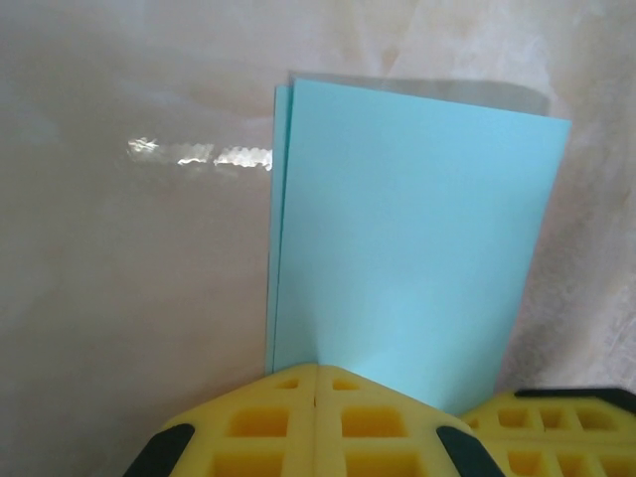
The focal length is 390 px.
Can you tell me which is farther away, the point at <124, 43> or the point at <583, 450>?
Answer:
the point at <583, 450>
camera to the point at <322, 76> distance pls
Use centimeters. Don't use digits.
Answer:
seven centimetres
Where along the depth axis is the point at <390, 338>, counting from the camera? Use centimeters. Don't use digits.
Answer:
ten centimetres
How far apart are the point at <373, 83> and the point at <322, 76> in real space, point to point? Use centimeters. Don't use digits.
Answer:
one centimetre
From the camera, how far is the point at <366, 345>? Use centimeters. Don't use digits.
Answer:
nine centimetres
Distance between the point at <596, 304> and the point at <583, 450> please
Use centimeters. Don't use digits.
Answer:
eleven centimetres
Give the depth of the point at <596, 304> relative to the camera. Use centimeters. Don't use digits.
Answer:
eighteen centimetres
